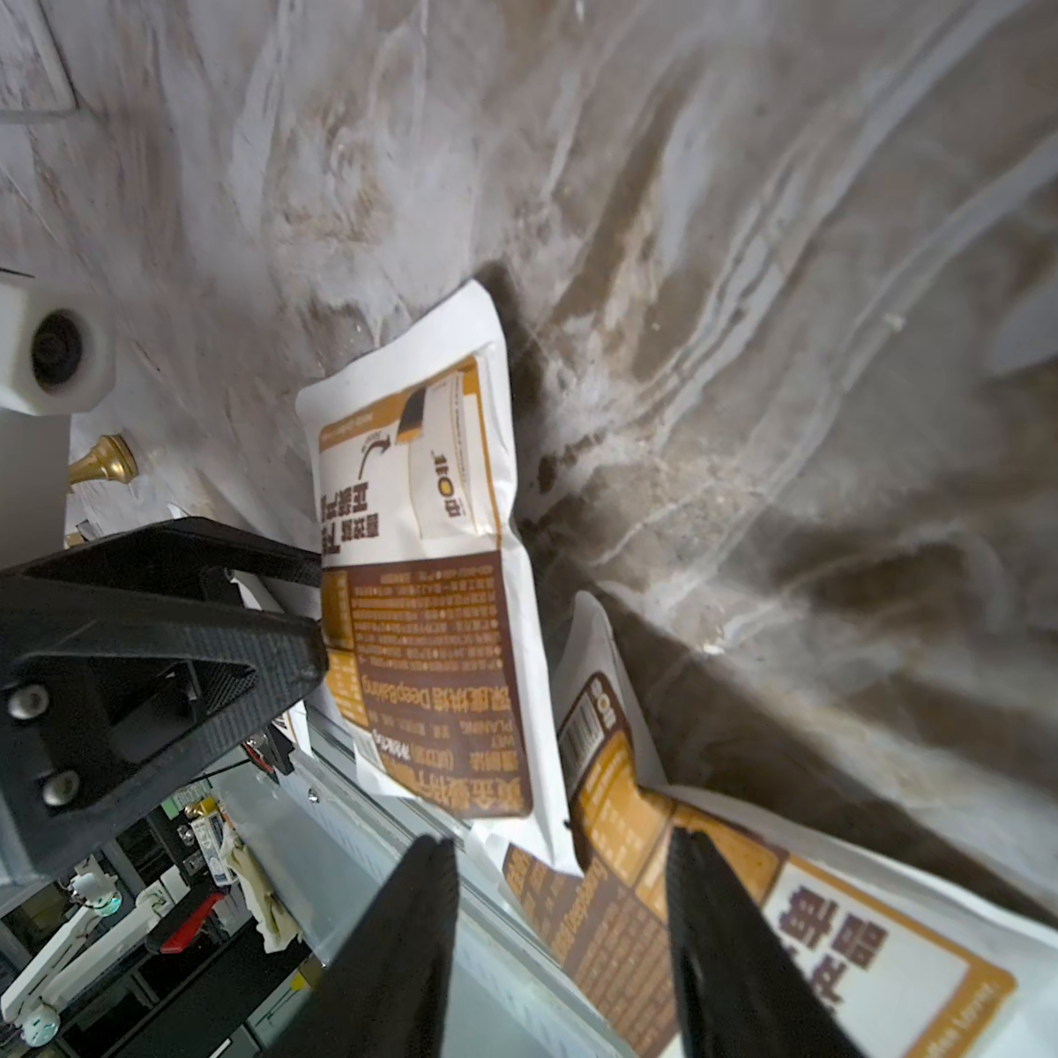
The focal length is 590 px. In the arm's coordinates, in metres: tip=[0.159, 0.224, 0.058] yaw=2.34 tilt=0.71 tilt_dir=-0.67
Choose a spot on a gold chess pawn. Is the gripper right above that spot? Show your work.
Gold chess pawn: pixel (108, 465)
Where the gripper would land: (708, 693)
Offset right in the image ≈ -0.375 m
Offset up in the image ≈ -0.062 m, ignoring height (the point only appears above the landing spot because of the viewpoint)
Image right, in the arm's axes = (cos(yaw), sin(yaw)) = (cos(2.34), sin(2.34)) = (-0.696, 0.718)
Image up, in the arm's axes = (-sin(yaw), cos(yaw)) = (-0.718, -0.696)
Move = offset right × image right + offset up × image up = -0.375 × (-0.696, 0.718) + (-0.062) × (-0.718, -0.696) = (0.306, -0.226) m
Target = tip + move = (0.159, 0.224) + (0.306, -0.226) = (0.465, -0.002) m
Length of the move = √(0.306² + (-0.226)²) = 0.380 m
Lined up (within 0.02 m)? 0.380 ≥ 0.02, so no
